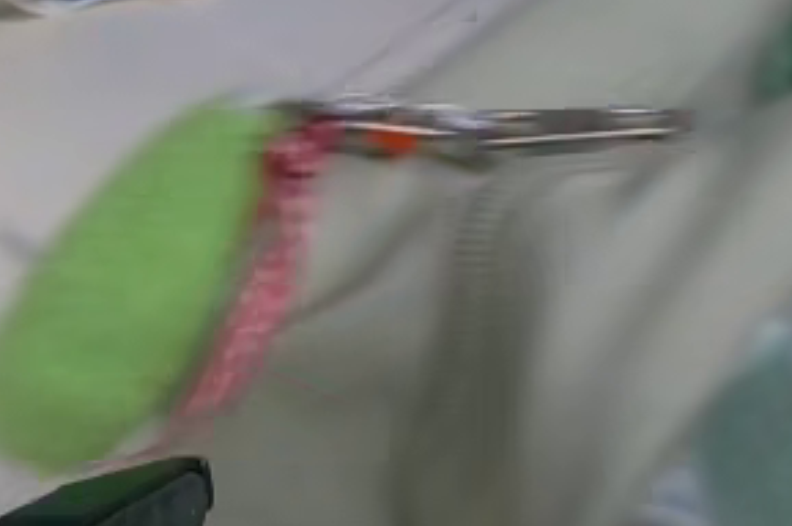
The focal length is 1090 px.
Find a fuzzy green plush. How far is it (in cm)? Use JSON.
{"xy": [102, 335], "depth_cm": 14.2}
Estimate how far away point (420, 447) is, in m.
0.166
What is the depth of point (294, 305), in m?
0.156
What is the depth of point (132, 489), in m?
0.089
